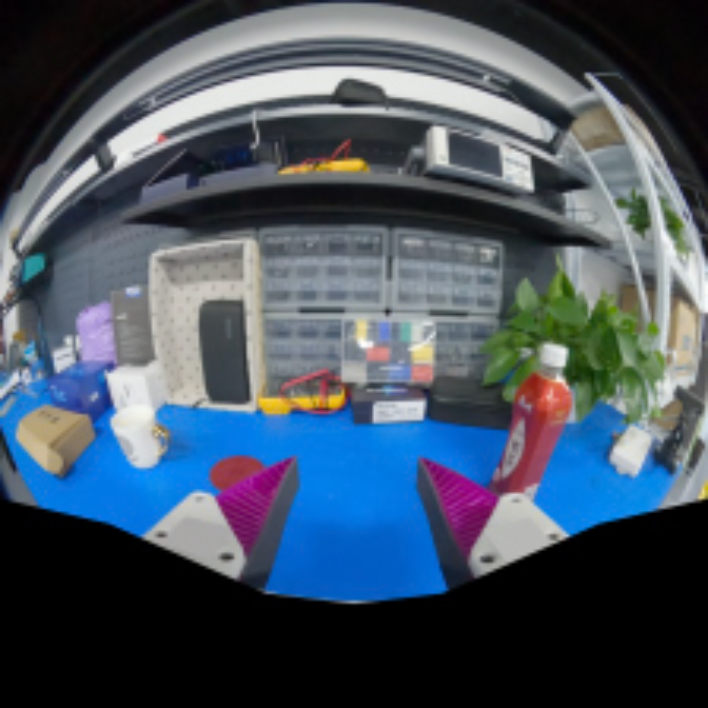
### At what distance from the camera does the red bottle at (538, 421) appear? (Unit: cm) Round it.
Somewhere near 21 cm.

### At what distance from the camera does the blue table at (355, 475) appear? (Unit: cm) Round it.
Somewhere near 37 cm.

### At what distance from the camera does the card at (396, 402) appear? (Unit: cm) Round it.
Somewhere near 51 cm.

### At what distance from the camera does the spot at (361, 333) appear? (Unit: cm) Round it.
Somewhere near 56 cm.

